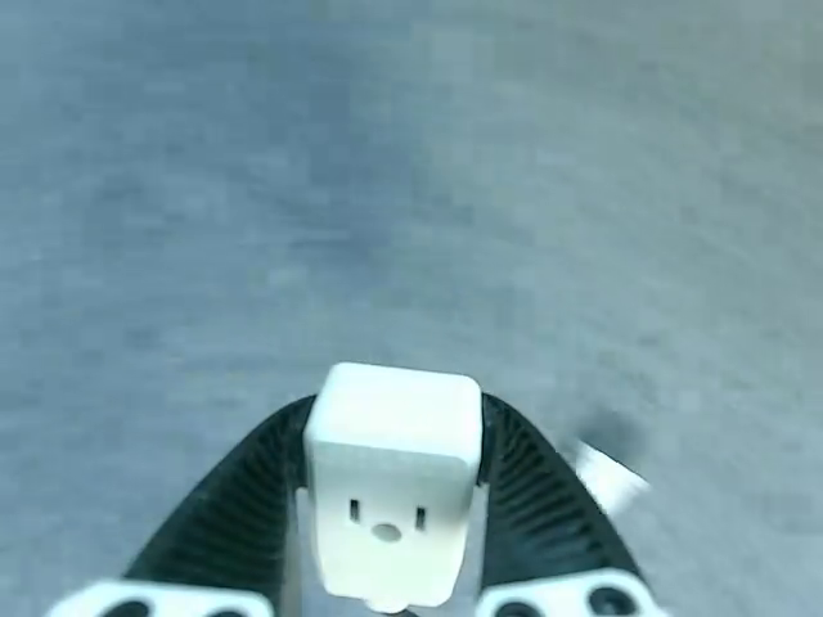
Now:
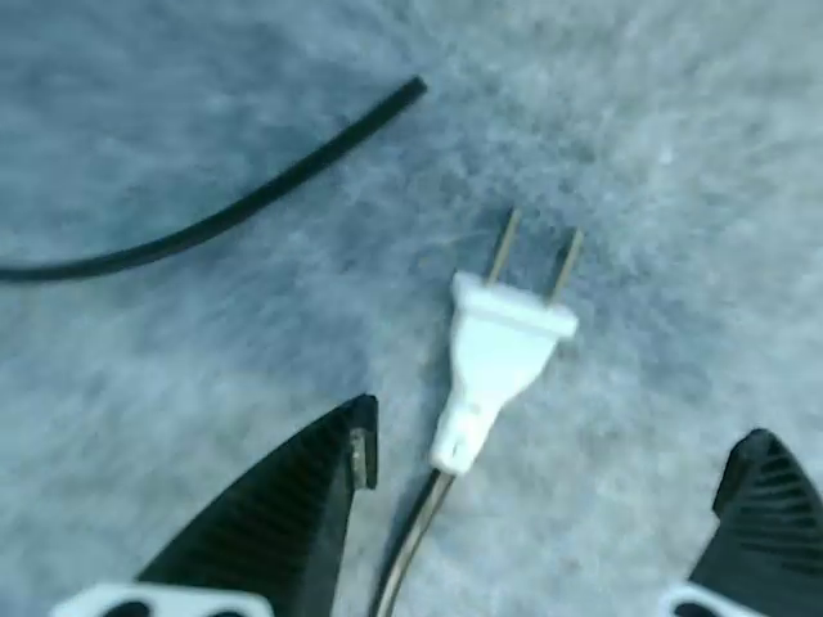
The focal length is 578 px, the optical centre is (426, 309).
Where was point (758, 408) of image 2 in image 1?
[713, 551]
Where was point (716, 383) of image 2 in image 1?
[693, 532]
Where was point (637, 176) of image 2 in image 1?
[666, 414]
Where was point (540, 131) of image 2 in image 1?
[625, 383]
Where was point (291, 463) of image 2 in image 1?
on the gripper
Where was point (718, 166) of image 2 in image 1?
[703, 418]
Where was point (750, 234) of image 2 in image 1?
[715, 454]
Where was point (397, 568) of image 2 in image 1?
out of view
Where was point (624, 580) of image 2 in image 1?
out of view
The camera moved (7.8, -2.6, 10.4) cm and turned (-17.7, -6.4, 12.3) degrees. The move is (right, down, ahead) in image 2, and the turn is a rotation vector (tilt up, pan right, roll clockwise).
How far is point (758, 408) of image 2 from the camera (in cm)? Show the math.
In image 1: (713, 551)
Lens distortion: small
Corrected for the turn = (713, 551) rotated by (17.7, 6.4, -12.3) degrees = (804, 298)
Shift in y = 298 - 408 = -110 px
Pixels from centre = 298 - 309 = -11 px
Depth = (focal length * move down - pixels from centre * move ahead) / shift = (578 * (-2.6) - (-11) * 10.4) / (-110) = (-1502.8 - (-114.4)) / (-110) = -1388.4 / (-110) = 12.6 cm
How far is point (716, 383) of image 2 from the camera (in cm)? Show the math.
In image 1: (693, 532)
Lens distortion: small
Corrected for the turn = (693, 532) rotated by (17.7, 6.4, -12.3) degrees = (782, 284)
Shift in y = 284 - 383 = -99 px
Pixels from centre = 284 - 309 = -25 px
Depth = (focal length * move down - pixels from centre * move ahead) / shift = (578 * (-2.6) - (-25) * 10.4) / (-99) = (-1502.8 - (-260)) / (-99) = -1242.8 / (-99) = 12.6 cm
